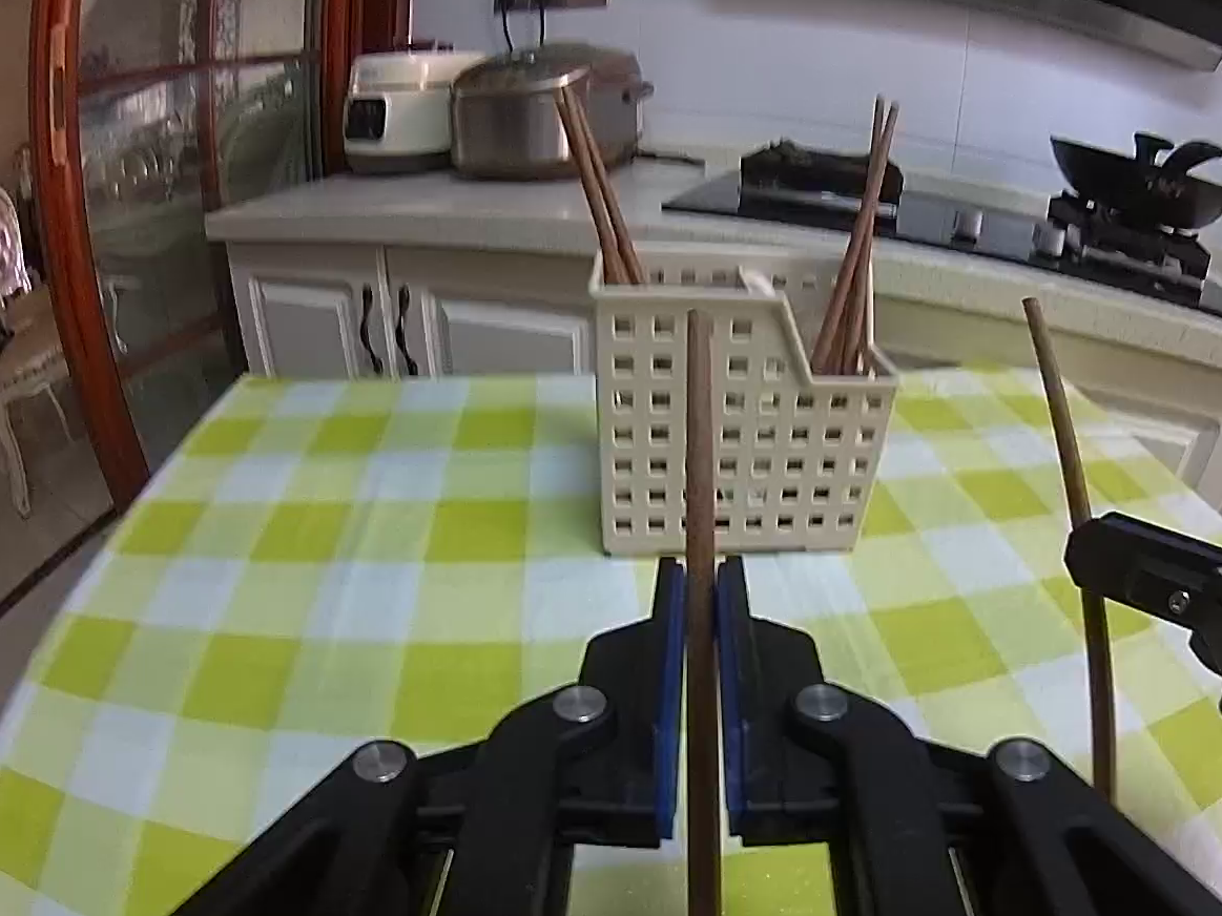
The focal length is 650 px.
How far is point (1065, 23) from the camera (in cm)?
82.7
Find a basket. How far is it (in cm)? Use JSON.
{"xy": [800, 441], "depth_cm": 31.4}
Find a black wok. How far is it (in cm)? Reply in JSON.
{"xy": [1151, 194], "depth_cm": 64.6}
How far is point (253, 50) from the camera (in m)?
0.908
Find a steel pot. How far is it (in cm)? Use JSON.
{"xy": [508, 132], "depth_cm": 83.5}
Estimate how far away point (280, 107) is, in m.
1.046
